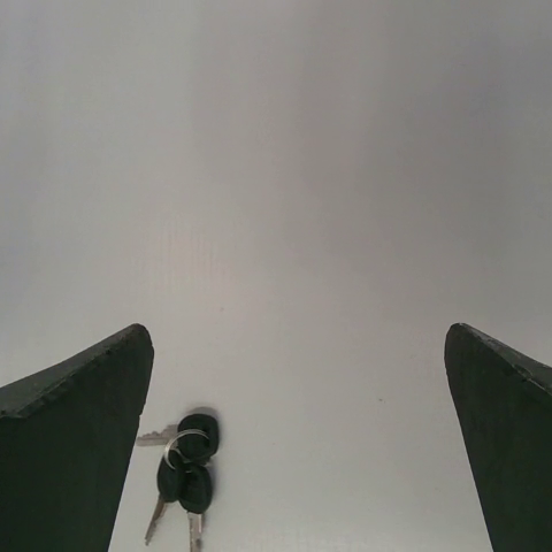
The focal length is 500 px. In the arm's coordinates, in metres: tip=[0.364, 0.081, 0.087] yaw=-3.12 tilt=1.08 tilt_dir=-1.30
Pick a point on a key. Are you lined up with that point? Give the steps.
Key: at (170, 476)
Spot straight below the gripper: (374, 340)
Offset right in the picture ≈ -0.103 m
Offset up in the picture ≈ -0.067 m
Picture right, in the arm's axes = (cos(yaw), sin(yaw)) = (cos(-3.12), sin(-3.12)) = (-1.000, -0.022)
Picture up, in the arm's axes = (-sin(yaw), cos(yaw)) = (0.022, -1.000)
Move = offset right × picture right + offset up × picture up = -0.103 × (-1.000, -0.022) + (-0.067) × (0.022, -1.000) = (0.102, 0.069) m
Target = tip + move = (0.364, 0.081) + (0.102, 0.069) = (0.466, 0.150) m
Length of the move = √(0.102² + 0.069²) = 0.123 m
Lined up (within 0.02 m)? 0.123 ≥ 0.02, so no
